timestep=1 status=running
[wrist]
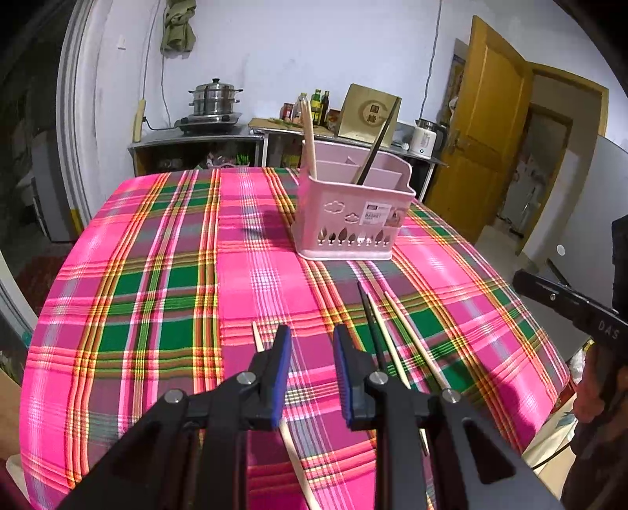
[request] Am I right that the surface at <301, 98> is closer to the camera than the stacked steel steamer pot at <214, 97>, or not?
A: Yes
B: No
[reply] B
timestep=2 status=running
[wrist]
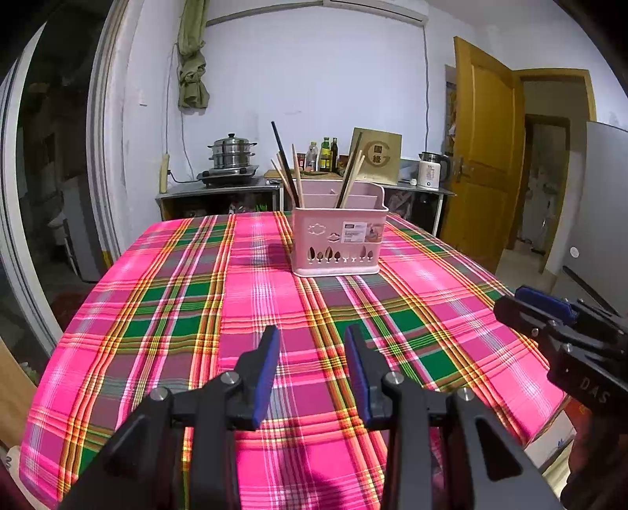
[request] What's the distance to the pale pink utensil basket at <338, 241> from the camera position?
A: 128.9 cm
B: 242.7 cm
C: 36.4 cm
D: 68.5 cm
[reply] C
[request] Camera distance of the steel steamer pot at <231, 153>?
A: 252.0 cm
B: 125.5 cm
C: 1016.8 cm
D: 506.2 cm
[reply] B
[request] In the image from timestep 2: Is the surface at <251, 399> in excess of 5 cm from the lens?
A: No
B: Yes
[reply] B
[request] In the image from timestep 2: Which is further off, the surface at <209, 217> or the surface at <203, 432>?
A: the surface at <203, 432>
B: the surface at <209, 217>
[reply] B
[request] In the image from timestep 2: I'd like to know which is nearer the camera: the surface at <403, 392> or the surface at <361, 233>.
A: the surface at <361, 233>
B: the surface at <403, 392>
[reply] B
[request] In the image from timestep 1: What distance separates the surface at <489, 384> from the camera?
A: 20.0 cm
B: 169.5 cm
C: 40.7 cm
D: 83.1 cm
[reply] A
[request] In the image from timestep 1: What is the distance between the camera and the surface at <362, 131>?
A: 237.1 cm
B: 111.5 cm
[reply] B
